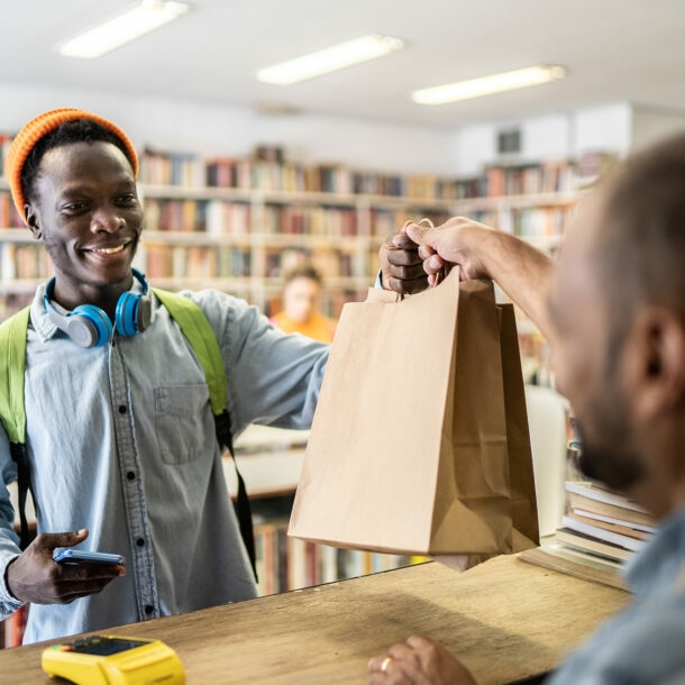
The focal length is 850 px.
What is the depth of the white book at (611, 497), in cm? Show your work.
Opposite edges: (565, 485), (645, 511)
Physical size ≈ 13.3 cm
Apparent size = √((645 - 565)² + (511 - 485)²) = 84 px
Depth = focal length × physical size / apparent size = 850 × 13.3 / 84 = 134.6 cm
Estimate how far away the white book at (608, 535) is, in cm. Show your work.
Opposite edges: (562, 517), (641, 545)
Physical size ≈ 13.2 cm
Apparent size = √((641 - 562)² + (545 - 517)²) = 84 px
Depth = focal length × physical size / apparent size = 850 × 13.2 / 84 = 133.6 cm
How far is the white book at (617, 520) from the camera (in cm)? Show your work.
Opposite edges: (573, 511), (654, 530)
Physical size ≈ 13.2 cm
Apparent size = √((654 - 573)² + (530 - 511)²) = 83 px
Depth = focal length × physical size / apparent size = 850 × 13.2 / 83 = 135.2 cm
